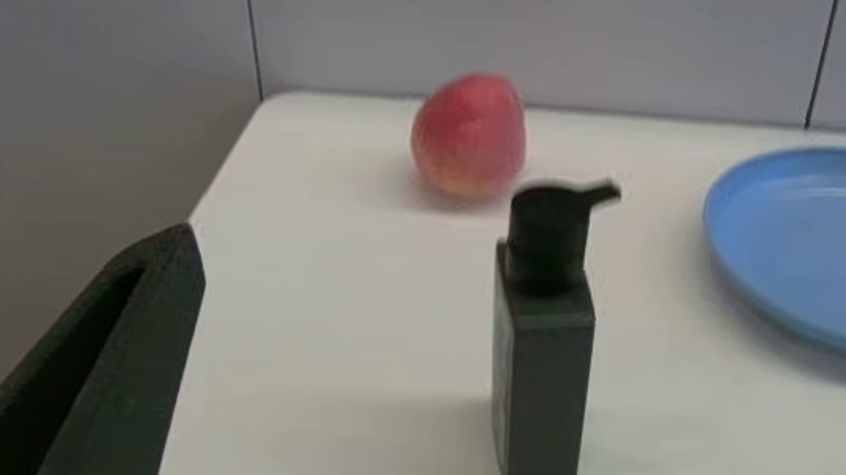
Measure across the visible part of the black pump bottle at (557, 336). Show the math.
Physical span ≈ 3.9 cm
Edge pixels: (495, 327), (592, 341)
Span in the image = √((592 - 495)² + (341 - 327)²) = 98 px
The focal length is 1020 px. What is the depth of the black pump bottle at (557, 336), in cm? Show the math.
Distance from the camera = focal length × physical span / span in the image = 1020 × 3.9 / 98 = 40.6 cm
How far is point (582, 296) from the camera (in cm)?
40.9
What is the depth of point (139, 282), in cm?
10.7
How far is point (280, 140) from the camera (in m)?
0.700
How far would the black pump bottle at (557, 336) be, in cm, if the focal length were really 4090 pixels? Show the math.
Distance from the camera = focal length × physical span / span in the image = 4090 × 3.9 / 98 = 162.8 cm
